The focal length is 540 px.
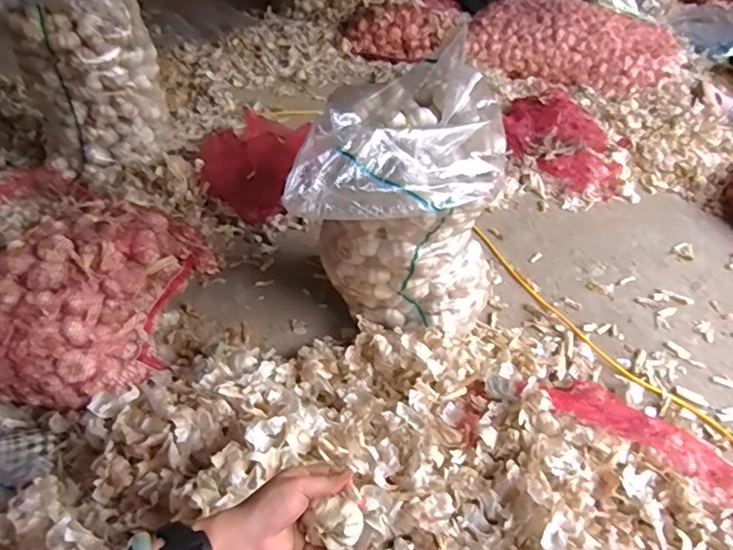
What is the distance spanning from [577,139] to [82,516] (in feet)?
4.63

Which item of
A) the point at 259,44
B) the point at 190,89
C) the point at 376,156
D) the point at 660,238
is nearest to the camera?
the point at 376,156

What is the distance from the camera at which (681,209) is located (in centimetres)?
142.9

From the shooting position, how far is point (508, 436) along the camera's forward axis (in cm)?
81.9

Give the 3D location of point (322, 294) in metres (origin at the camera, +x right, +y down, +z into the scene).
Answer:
(-0.090, 0.042, 1.131)

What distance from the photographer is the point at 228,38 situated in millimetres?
1946

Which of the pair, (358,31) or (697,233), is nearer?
(697,233)

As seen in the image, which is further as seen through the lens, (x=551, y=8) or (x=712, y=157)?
(x=551, y=8)

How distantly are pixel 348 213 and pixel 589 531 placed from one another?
1.774 feet

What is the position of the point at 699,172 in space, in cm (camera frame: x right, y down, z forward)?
(94.2, -29.0, 148.4)

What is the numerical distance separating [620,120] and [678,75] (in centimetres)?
29.1

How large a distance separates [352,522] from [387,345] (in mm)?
485

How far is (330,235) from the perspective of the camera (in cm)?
93.8

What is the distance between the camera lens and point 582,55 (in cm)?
178.0

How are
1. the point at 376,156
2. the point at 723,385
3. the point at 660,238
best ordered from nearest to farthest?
the point at 376,156 < the point at 723,385 < the point at 660,238

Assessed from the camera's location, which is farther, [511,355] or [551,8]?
[551,8]

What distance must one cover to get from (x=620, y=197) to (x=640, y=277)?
1.042 feet

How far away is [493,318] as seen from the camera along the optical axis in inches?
43.30

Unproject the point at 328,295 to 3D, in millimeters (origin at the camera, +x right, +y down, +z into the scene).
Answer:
(-79, 43, 1126)

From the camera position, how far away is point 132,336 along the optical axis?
89.9 cm

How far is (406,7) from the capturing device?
1.95 meters

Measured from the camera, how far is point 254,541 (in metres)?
0.45

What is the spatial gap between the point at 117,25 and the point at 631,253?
1.27 m
